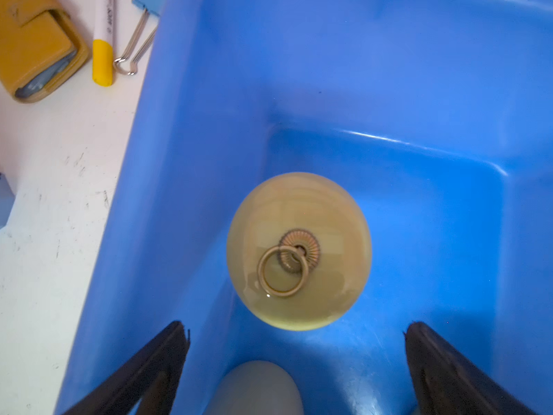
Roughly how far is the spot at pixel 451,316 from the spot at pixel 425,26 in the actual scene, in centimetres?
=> I get 21.7 cm.
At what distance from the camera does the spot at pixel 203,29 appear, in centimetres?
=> 11.3 cm from the camera.
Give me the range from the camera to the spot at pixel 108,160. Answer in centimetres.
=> The spot at pixel 108,160 sits about 23.2 cm away.
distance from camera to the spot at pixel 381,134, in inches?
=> The depth is 8.4 in.
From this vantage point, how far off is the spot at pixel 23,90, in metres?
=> That's 0.231 m.
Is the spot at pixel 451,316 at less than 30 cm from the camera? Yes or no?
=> Yes
